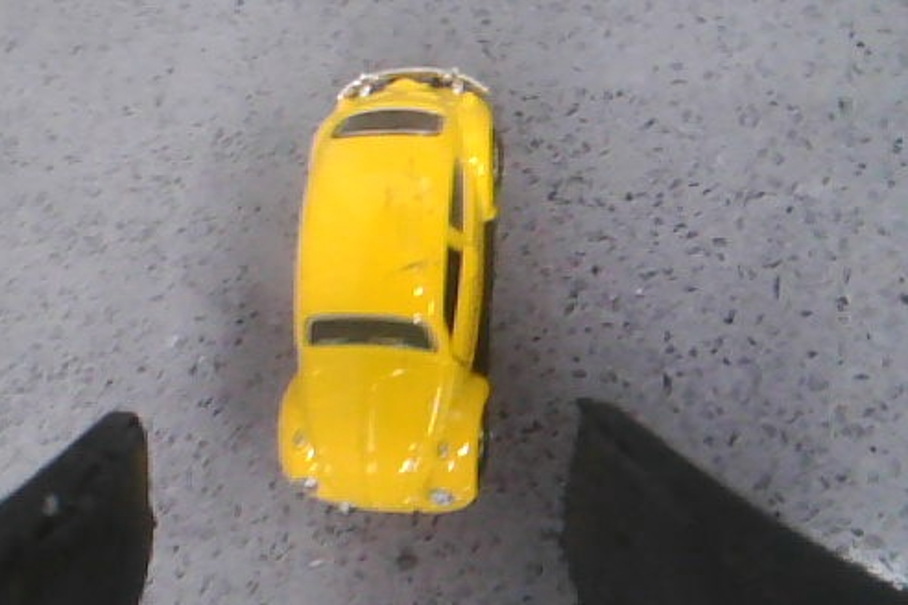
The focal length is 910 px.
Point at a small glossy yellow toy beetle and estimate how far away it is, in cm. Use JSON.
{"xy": [388, 391], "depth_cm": 19.9}
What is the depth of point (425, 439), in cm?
19.9
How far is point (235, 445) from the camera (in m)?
0.23
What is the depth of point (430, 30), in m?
0.25
